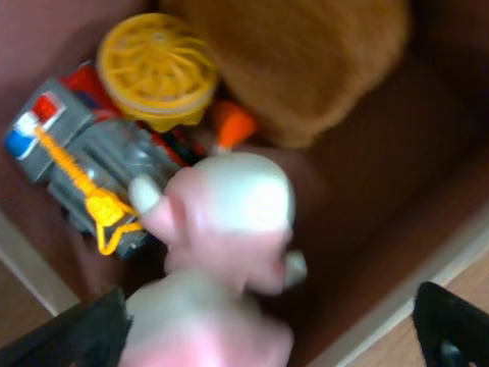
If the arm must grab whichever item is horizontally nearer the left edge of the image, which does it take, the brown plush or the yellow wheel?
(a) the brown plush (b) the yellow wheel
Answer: (b) the yellow wheel
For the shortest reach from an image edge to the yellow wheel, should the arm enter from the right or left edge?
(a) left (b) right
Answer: (a) left
